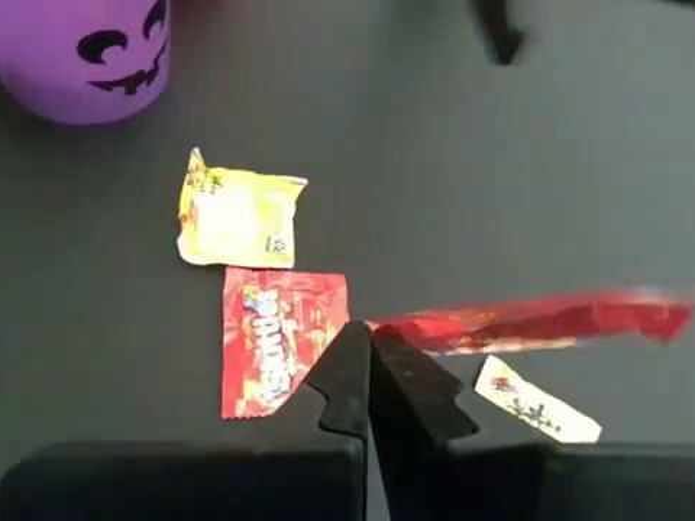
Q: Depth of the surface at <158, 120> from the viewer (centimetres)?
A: 32.0 centimetres
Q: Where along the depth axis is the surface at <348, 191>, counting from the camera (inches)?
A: 12.8 inches
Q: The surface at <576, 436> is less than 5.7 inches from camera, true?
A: No
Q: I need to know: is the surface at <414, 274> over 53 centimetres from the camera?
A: No
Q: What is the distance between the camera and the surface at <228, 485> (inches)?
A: 1.4 inches
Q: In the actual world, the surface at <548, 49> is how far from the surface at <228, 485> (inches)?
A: 20.0 inches
